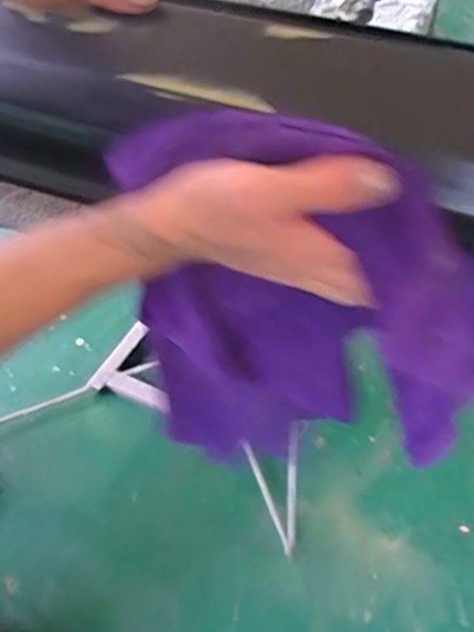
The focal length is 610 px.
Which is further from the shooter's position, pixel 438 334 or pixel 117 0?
pixel 117 0

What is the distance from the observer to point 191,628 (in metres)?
0.841

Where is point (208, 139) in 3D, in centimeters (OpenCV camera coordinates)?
(-1.5, -9.1, 31.4)

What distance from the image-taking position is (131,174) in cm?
34.0

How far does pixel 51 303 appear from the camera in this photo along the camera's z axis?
30.5 cm

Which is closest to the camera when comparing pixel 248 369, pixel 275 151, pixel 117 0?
pixel 275 151

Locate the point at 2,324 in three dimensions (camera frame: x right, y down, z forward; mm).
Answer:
(-114, 4, 297)

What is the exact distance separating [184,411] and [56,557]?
55.4 centimetres

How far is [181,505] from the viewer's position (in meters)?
0.956

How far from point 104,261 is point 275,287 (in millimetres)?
136

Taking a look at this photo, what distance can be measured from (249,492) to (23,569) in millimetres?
363

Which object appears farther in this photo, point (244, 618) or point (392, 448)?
point (392, 448)

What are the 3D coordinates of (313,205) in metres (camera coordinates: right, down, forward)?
(0.038, -0.055, 0.302)

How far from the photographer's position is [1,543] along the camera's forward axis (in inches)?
37.72

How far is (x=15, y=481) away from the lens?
3.355 ft

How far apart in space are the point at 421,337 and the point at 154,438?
0.765 meters

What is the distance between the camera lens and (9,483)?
102.4cm

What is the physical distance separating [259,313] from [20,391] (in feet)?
2.723

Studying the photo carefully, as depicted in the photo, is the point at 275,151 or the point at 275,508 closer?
the point at 275,151

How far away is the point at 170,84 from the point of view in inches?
13.05

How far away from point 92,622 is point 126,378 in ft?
1.282

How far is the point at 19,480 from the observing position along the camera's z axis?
1.022 m

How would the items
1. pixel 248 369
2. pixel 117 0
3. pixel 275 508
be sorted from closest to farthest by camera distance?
pixel 117 0, pixel 248 369, pixel 275 508
